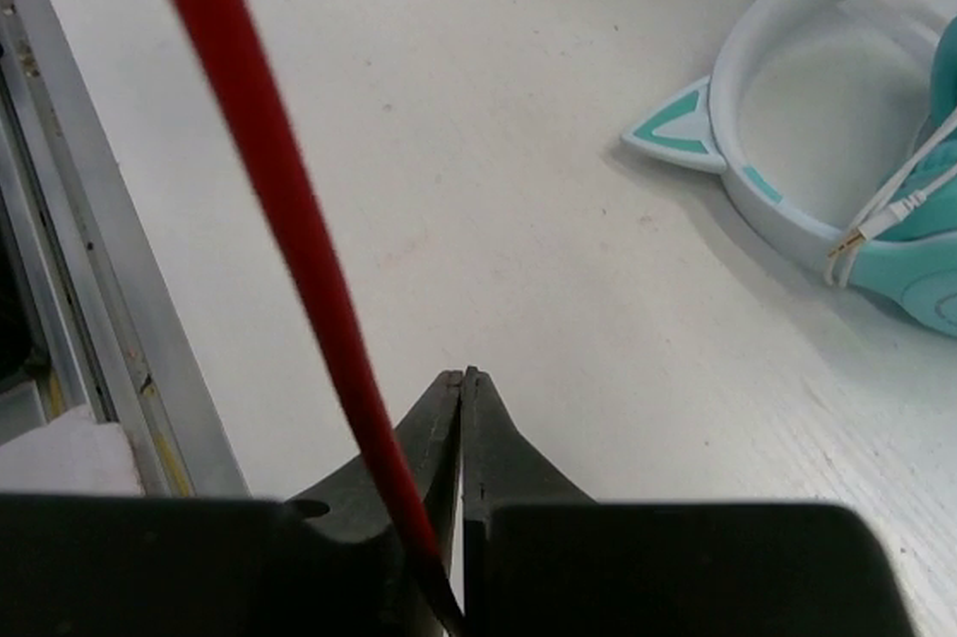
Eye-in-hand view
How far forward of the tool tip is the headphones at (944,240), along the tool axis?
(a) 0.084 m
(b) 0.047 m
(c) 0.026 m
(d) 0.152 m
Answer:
(a) 0.084 m
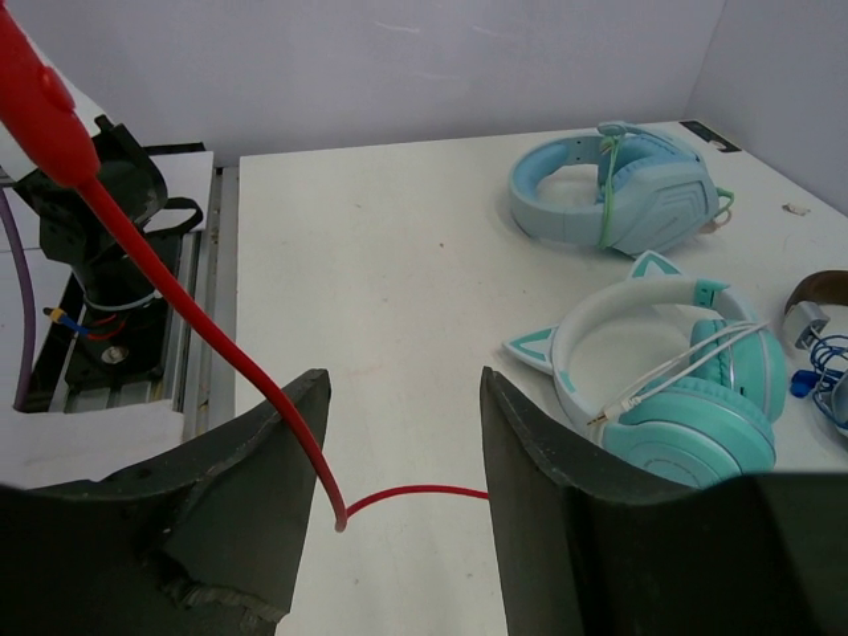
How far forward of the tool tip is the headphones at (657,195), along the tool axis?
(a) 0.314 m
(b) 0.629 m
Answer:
(a) 0.314 m
